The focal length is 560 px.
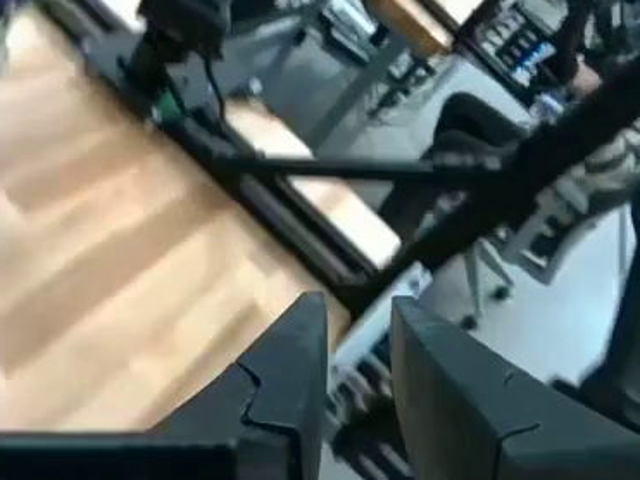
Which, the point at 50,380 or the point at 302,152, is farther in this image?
the point at 302,152

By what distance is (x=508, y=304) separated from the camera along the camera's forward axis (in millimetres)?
2560

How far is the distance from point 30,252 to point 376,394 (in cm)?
42.2

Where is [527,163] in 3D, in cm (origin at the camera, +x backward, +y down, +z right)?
(-47.4, -6.5, 17.6)

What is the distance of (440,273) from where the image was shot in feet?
1.855

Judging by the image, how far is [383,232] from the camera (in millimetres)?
769

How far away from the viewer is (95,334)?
449mm

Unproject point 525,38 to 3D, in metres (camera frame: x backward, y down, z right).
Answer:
(-2.194, -0.796, 0.812)

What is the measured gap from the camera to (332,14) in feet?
8.667

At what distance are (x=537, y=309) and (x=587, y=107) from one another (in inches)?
96.29

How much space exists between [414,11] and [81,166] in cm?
120.2

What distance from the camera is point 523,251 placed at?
6.277 feet

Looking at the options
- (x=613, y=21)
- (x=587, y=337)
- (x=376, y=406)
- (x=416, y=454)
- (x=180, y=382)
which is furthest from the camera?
(x=587, y=337)

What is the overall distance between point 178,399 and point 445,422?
1.365 feet

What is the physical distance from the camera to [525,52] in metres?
2.209

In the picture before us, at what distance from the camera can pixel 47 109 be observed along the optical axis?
1.815 ft

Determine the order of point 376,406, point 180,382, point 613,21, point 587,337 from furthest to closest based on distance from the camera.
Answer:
point 587,337 → point 613,21 → point 376,406 → point 180,382

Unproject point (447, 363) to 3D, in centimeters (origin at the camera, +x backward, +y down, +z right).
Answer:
(-8.2, 1.8, 1.8)

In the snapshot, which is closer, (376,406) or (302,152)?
(376,406)

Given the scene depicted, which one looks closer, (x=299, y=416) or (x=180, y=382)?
(x=299, y=416)

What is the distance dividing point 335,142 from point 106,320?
198.9 centimetres

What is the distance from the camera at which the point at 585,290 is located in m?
3.130

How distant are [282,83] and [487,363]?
2378 millimetres
